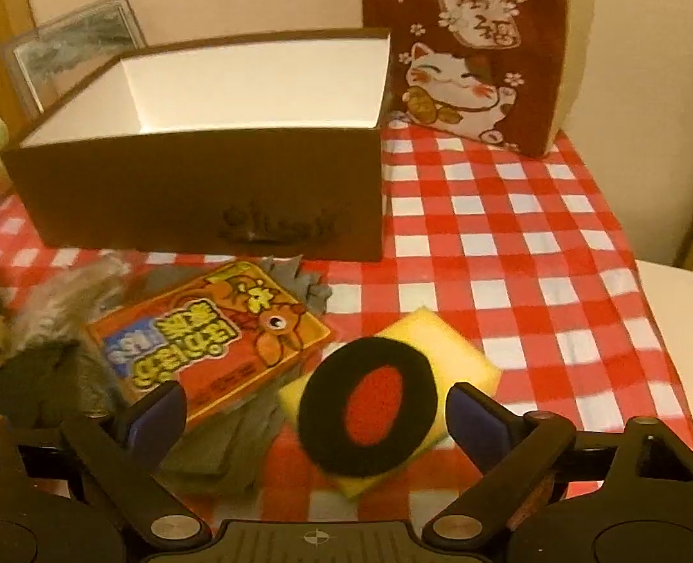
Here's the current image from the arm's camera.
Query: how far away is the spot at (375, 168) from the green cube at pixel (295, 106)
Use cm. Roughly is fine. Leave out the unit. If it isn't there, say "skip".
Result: skip
Query: What depth would a depth sensor at the camera report for the yellow sponge at pixel (455, 357), in cm? Roughly is fine. Leave out the unit. If it isn't there, say "skip".
Result: 27
